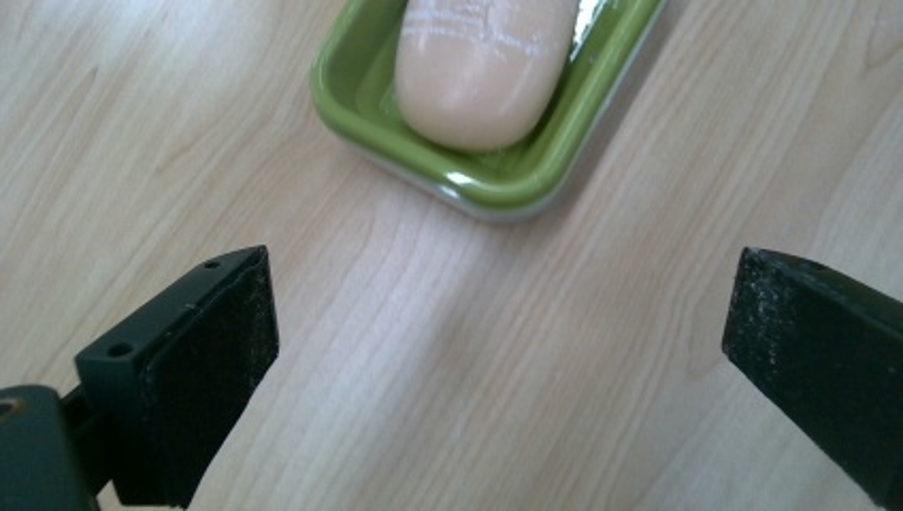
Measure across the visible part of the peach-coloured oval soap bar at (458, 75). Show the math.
Real size ≈ 5.3 cm
Edges: (397, 75), (559, 75)
Size in pixels = 559 − 397 = 162 px
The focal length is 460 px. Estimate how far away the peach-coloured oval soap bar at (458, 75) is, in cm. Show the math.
Distance = focal length × real size ÷ size in pixels = 460 × 5.3 ÷ 162 = 15.0 cm
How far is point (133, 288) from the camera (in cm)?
19.6
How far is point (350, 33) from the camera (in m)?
0.159
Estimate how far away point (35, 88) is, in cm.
21.7
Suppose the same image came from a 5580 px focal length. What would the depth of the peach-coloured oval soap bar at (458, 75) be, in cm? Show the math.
Distance = focal length × real size ÷ size in pixels = 5580 × 5.3 ÷ 162 = 182.6 cm
